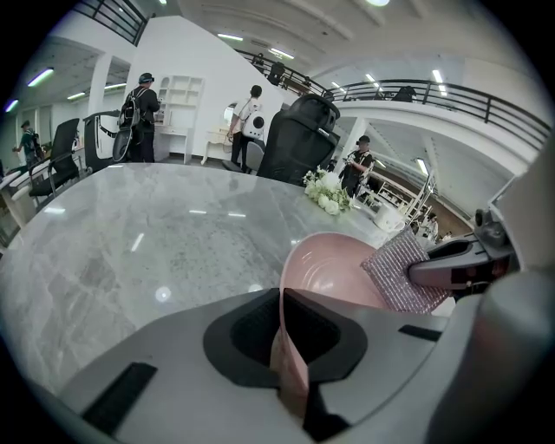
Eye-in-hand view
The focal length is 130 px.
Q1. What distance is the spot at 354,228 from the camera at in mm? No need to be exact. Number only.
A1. 356

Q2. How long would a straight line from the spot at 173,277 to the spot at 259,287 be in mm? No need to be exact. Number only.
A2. 91

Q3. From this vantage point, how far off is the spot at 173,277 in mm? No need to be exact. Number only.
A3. 104

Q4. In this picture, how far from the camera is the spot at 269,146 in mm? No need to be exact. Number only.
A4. 593

